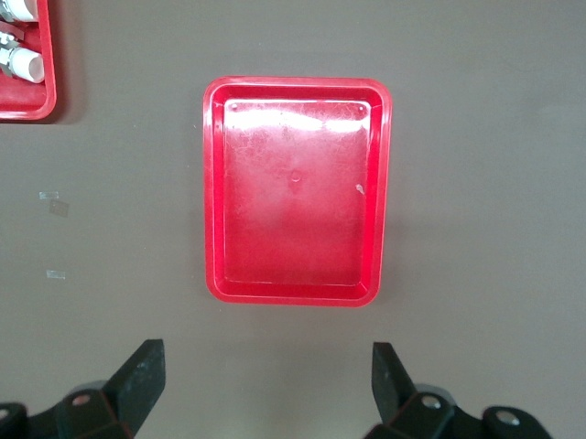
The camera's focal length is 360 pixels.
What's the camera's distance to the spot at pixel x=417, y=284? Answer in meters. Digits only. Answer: 0.565
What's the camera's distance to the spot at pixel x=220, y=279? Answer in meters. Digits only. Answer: 0.556
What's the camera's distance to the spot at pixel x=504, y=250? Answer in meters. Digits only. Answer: 0.551
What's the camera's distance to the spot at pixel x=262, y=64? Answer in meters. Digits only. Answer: 0.516
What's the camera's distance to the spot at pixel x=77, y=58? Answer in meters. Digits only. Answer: 0.524
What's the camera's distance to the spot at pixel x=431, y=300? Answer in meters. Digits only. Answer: 0.569
